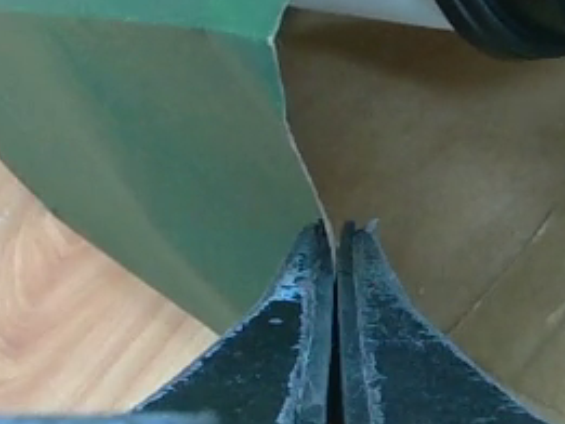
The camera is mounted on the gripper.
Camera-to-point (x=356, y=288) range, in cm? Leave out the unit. 11.4
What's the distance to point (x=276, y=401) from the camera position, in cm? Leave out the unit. 8.2
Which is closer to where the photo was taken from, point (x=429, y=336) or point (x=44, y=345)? point (x=429, y=336)
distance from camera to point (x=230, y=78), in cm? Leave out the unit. 13.1
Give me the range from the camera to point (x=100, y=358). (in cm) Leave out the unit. 36.5
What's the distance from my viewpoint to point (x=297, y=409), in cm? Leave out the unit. 8.1
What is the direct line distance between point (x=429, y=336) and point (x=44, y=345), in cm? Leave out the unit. 28.8
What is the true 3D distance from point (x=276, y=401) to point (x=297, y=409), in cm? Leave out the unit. 0.2
